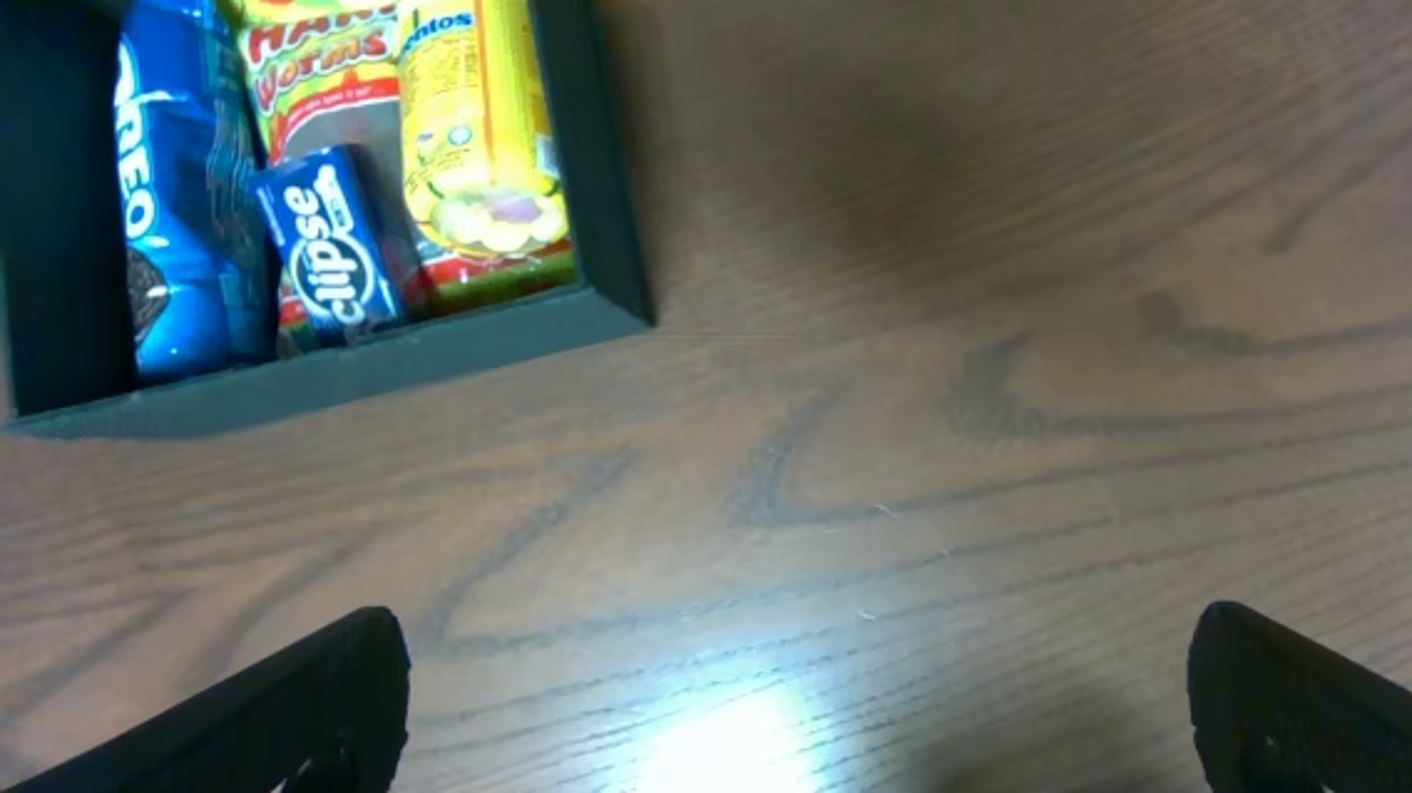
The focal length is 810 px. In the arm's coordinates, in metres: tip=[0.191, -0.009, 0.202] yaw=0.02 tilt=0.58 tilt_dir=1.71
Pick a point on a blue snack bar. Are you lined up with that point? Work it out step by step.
Blue snack bar: at (185, 142)
Spot straight below the gripper: (836, 545)
Error right in the picture ~ -0.249 m
Error up in the picture ~ 0.153 m
Picture right, in the arm's axes = (cos(yaw), sin(yaw)) = (cos(0.02), sin(0.02)) = (1.000, 0.020)
Picture up, in the arm's axes = (-sin(yaw), cos(yaw)) = (-0.020, 1.000)
Move = error right * picture right + error up * picture up = -0.249 * (1.000, 0.020) + 0.153 * (-0.020, 1.000) = (-0.252, 0.148) m
Target = tip + move = (0.191, -0.009) + (-0.252, 0.148) = (-0.061, 0.139) m
Distance to move = sqrt((-0.252)**2 + 0.148**2) = 0.292 m
Lined up (within 0.02 m)? 0.292 >= 0.02, so no
